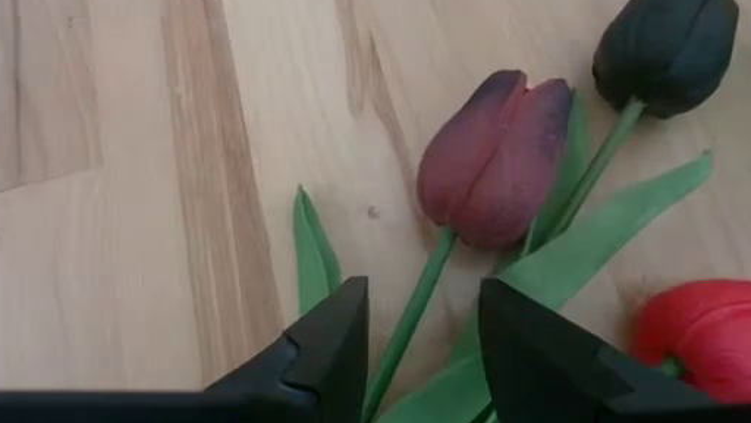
If the image is revealed gradually from the bottom up, which of the black tulip at x=668, y=40 or the red tulip at x=739, y=328 appears last?
the black tulip
Should someone behind the camera, looking the same way, grab the red tulip at x=739, y=328 with their left or right hand if they want to reach across their body?
left
If you rotated this photo by 180 degrees, would the red tulip at x=739, y=328 be the lower of the two, compared with the black tulip at x=668, y=40?
no
